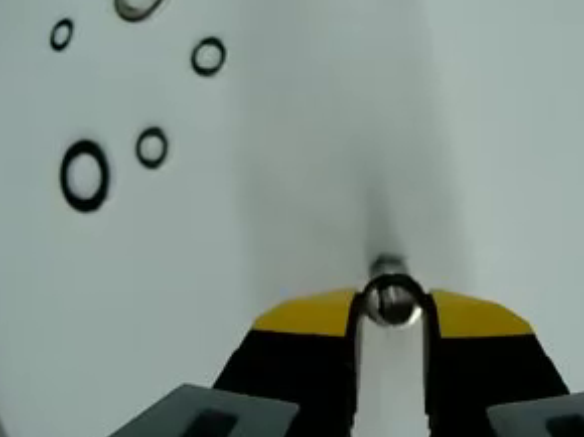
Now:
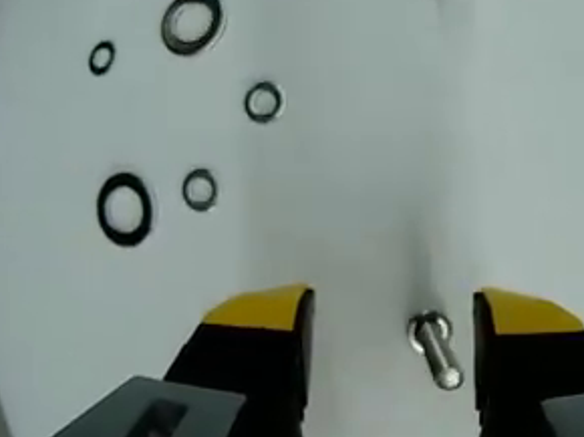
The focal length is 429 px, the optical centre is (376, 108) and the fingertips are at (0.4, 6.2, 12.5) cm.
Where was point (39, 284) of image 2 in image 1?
[13, 262]
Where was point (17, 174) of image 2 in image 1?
out of view
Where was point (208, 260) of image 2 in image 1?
[165, 219]
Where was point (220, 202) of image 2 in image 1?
[172, 157]
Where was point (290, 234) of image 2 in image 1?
[242, 185]
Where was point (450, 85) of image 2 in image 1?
[393, 27]
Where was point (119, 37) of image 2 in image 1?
[77, 12]
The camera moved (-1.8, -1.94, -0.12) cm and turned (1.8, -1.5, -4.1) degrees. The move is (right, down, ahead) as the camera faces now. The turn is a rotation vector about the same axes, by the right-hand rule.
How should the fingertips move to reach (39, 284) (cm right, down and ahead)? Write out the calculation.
Same point in image 1: (13, 262)
Lens distortion: too large to triangulate
Depth by eye: about 16.1 cm
Right of the camera: about -18.0 cm
Down from the camera: about 9.4 cm
Offset = (right, down, depth) - fingertips = (-18.0, 9.4, 16.1) - (0.4, 6.2, 12.5) = (-18.4, 3.2, 3.6) cm
If I closed now, would that point be between the fingertips? no
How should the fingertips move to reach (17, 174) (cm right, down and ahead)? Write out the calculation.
Same point in image 1: out of view, so can't triangulate
Depth by eye: about 17.5 cm
Right of the camera: about -20.1 cm
Down from the camera: about 3.7 cm
Offset = (right, down, depth) - fingertips = (-20.1, 3.7, 17.5) - (0.4, 6.2, 12.5) = (-20.5, -2.5, 5.0) cm
If I closed now, would that point be between the fingertips? no
